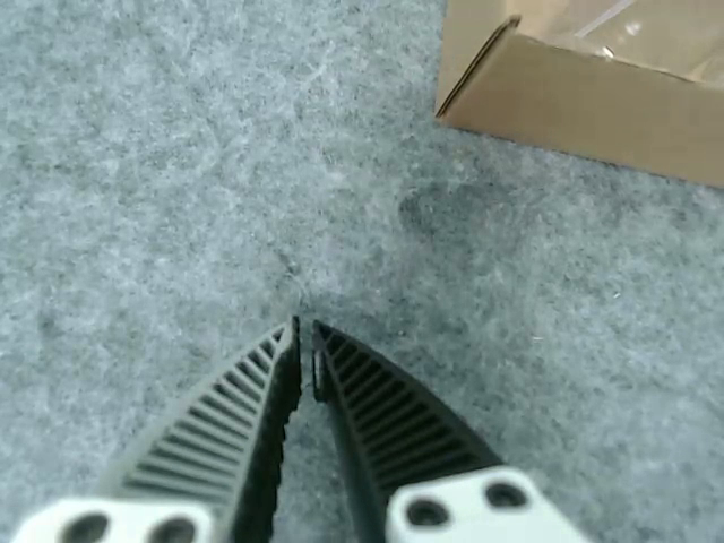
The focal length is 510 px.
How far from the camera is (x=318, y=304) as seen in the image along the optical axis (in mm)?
150

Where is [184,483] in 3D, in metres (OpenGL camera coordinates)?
(-0.027, -0.032, -0.081)

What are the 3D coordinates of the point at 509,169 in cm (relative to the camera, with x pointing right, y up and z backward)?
(4.9, 3.6, -16.7)

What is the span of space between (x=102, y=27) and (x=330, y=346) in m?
0.125

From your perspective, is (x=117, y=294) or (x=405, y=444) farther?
(x=117, y=294)

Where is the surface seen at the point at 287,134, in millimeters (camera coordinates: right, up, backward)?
(-22, 45, -160)

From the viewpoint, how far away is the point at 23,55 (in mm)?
155

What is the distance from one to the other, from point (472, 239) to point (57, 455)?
0.132m

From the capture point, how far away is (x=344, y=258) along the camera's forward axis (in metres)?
0.154

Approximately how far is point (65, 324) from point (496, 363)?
0.123 m

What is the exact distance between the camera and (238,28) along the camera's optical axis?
0.535 feet

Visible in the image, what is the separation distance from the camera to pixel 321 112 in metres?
0.163

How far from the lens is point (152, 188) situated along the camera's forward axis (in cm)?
15.1

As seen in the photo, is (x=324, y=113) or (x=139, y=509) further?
(x=324, y=113)

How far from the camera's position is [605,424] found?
6.09 inches

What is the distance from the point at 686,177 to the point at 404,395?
0.138 meters

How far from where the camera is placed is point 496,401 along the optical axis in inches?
5.97

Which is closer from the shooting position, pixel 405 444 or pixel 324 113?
pixel 405 444

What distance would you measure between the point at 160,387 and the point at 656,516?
149mm

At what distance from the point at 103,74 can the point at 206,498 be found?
135 millimetres

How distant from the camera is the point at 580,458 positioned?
15.2 cm
